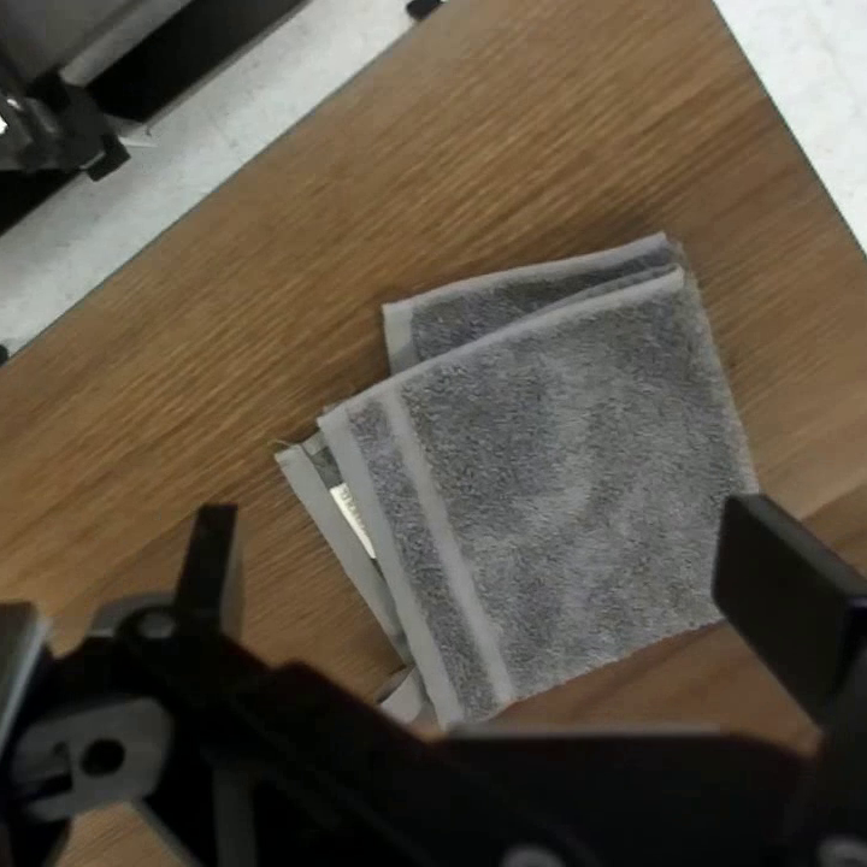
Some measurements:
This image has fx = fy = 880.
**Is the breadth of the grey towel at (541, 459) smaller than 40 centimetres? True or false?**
true

